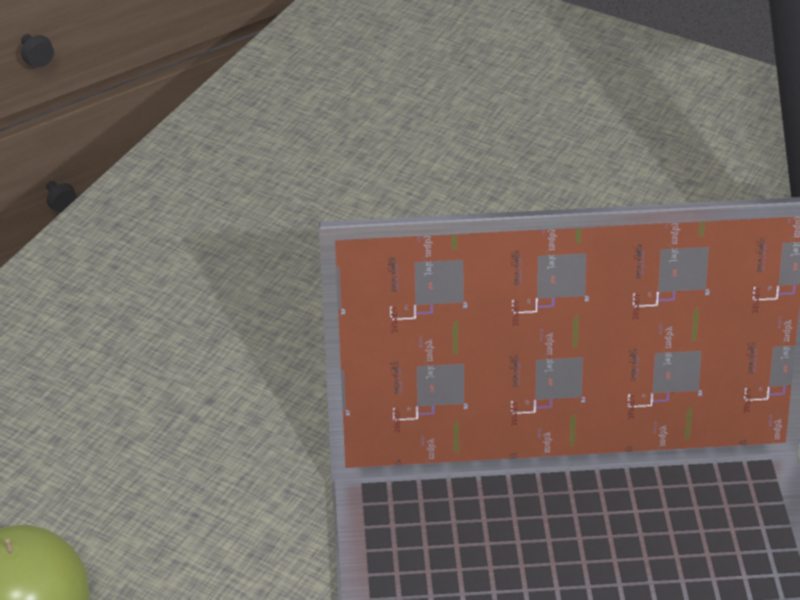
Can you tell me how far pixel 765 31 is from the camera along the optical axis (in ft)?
9.399

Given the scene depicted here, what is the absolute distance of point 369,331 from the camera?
115.7 cm

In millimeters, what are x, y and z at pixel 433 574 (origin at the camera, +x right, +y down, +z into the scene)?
(20, 166, 1153)

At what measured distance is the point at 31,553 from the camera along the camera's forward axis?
1091mm

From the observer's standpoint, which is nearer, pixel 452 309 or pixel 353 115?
pixel 452 309

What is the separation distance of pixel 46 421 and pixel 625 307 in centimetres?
39.6

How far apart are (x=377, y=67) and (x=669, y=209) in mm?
491

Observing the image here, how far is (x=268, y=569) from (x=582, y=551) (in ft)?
0.634

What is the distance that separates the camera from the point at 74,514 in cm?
120.8

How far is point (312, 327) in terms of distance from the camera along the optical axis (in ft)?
4.378

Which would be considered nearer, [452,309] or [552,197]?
[452,309]

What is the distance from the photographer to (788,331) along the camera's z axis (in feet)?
3.861

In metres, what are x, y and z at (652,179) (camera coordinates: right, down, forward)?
(0.192, -0.092, 1.453)

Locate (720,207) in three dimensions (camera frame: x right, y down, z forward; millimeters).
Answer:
(190, -55, 1129)

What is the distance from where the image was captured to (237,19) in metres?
1.727

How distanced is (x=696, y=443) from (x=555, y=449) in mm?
91

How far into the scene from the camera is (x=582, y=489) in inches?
47.37

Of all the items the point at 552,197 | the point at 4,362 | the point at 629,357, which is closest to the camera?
the point at 629,357

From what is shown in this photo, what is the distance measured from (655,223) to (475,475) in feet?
0.674

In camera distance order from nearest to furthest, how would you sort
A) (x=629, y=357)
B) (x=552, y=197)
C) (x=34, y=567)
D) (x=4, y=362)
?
1. (x=34, y=567)
2. (x=629, y=357)
3. (x=4, y=362)
4. (x=552, y=197)

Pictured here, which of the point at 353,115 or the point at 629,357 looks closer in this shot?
the point at 629,357

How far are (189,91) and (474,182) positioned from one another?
39.6cm

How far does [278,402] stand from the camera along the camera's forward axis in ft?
4.201
